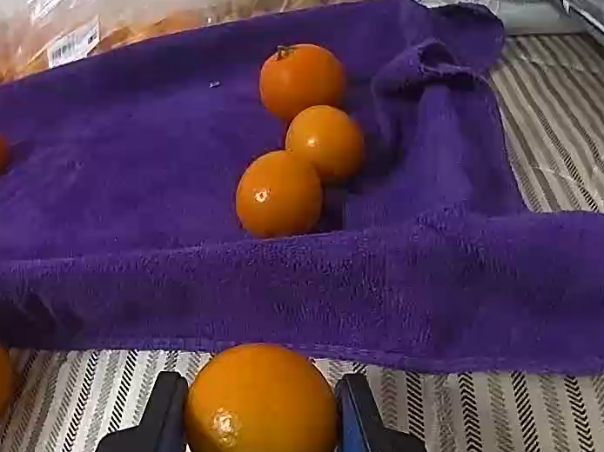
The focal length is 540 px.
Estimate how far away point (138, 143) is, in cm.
28.8
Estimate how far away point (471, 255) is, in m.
0.134
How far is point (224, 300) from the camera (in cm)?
16.2
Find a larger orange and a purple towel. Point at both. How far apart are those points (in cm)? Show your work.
Larger orange: pixel (301, 77), depth: about 23.8 cm
Purple towel: pixel (108, 235), depth: about 23.2 cm
Difference in the image plane: about 11.3 cm
Depth difference = 23.8 - 23.2 = 0.6 cm
Distance = sqrt(difference in the image plane^2 + depth difference^2) = sqrt(11.3^2 + 0.6^2) = 11.3 cm
